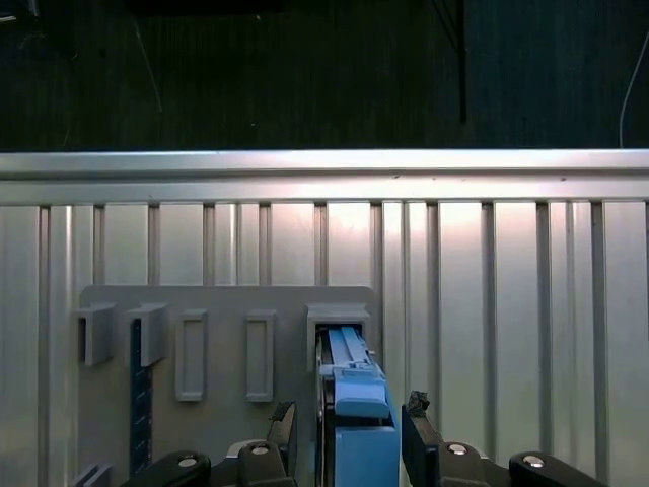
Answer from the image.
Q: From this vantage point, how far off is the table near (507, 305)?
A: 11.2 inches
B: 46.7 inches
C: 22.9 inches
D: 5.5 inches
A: A
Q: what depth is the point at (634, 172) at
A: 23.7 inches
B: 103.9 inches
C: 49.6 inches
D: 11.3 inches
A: D
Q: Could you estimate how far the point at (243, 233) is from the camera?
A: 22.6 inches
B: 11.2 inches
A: B
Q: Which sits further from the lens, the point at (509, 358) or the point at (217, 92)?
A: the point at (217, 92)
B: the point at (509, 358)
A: A
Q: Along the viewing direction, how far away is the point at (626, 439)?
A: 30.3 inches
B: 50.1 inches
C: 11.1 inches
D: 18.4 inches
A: C
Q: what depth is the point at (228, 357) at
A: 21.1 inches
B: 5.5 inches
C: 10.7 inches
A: C
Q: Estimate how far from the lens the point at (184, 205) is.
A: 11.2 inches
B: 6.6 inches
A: A
